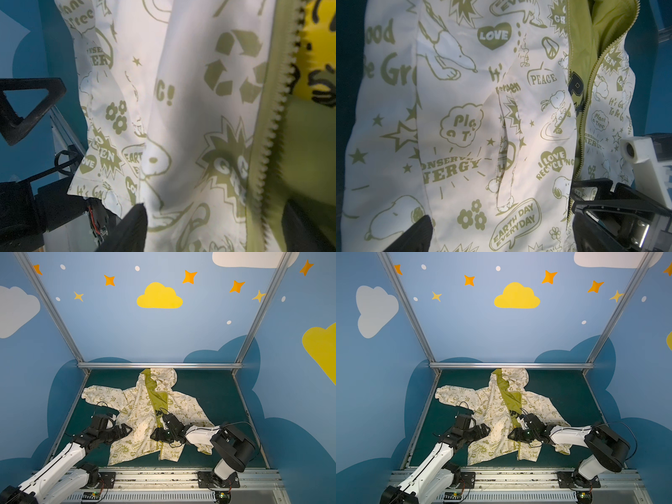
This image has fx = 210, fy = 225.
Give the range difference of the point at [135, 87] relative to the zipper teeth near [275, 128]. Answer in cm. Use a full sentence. Along the optical axis, the point at [135, 87] is offset behind the zipper teeth near [275, 128] by 8.5 cm.
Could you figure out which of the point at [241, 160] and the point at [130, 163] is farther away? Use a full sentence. In this photo, of the point at [241, 160] and the point at [130, 163], the more distant one is the point at [130, 163].
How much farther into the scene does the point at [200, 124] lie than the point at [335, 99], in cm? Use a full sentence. Along the optical axis, the point at [200, 124] is offset behind the point at [335, 99] by 2.9 cm.
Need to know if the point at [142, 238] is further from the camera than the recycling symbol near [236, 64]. Yes.
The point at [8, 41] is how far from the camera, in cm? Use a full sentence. The point at [8, 41] appears at a camera distance of 52.6 cm.
